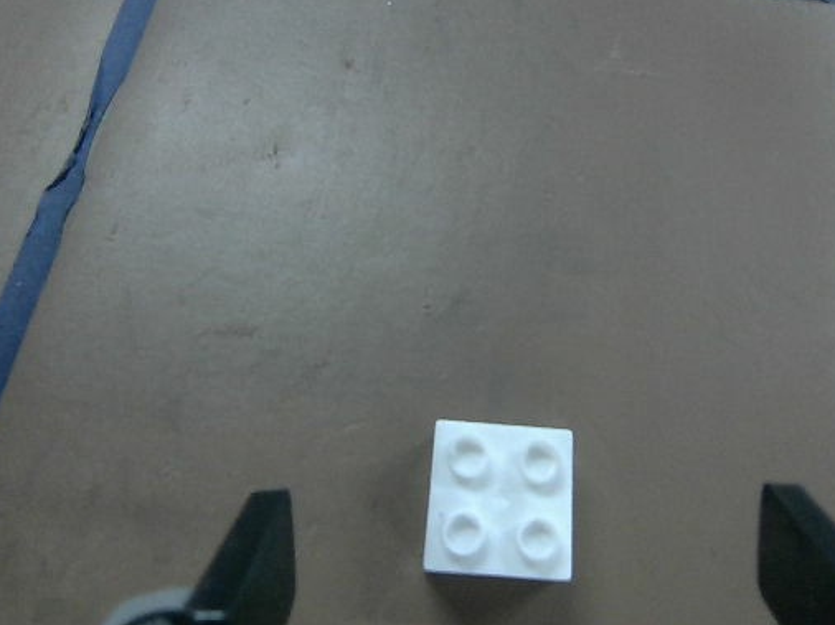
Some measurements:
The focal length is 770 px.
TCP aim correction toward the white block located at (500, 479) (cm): left 0.4; up 0.2
